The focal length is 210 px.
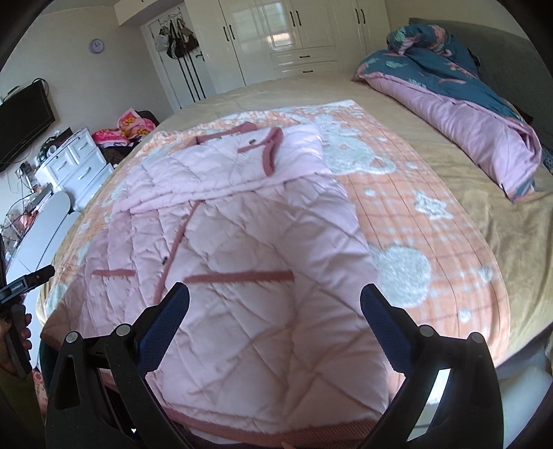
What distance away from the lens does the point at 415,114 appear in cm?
56.0

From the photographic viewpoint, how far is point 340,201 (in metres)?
0.276

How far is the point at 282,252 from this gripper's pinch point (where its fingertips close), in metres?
0.118

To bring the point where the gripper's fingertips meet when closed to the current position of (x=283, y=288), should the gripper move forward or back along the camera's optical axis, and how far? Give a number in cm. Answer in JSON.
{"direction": "forward", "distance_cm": 8.7}

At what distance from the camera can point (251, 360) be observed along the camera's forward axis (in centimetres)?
16.4

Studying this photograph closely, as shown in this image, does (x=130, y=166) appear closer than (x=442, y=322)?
No

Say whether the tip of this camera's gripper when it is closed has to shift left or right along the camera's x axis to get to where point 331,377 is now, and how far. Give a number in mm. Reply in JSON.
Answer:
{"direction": "right", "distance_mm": 42}

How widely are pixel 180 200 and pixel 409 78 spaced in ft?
2.998

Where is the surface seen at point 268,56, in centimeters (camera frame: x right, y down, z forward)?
(-8.3, -203.7, 192.7)

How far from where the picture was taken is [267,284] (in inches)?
8.78

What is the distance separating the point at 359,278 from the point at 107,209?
70.9 centimetres

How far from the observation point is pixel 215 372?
0.536ft

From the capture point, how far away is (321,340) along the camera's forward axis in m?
0.158

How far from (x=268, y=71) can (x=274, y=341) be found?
2.761 m

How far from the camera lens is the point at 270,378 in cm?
14.4

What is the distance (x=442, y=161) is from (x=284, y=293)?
0.447 meters

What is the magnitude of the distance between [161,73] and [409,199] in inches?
147.43

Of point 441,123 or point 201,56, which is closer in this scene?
point 441,123

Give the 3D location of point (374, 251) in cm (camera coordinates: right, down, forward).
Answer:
(12.4, 3.2, 24.5)

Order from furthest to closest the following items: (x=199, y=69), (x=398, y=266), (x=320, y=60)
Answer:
(x=199, y=69), (x=320, y=60), (x=398, y=266)

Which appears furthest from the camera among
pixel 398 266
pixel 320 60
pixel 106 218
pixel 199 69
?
pixel 199 69

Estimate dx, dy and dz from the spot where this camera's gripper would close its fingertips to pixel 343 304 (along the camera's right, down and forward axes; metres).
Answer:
(0.060, 0.033, 0.046)

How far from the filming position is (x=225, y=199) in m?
0.363

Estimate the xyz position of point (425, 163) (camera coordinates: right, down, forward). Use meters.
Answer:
(0.314, -0.131, 0.347)

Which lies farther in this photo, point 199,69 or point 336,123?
point 199,69

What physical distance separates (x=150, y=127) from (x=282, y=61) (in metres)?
1.716

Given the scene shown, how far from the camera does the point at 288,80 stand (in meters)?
1.275
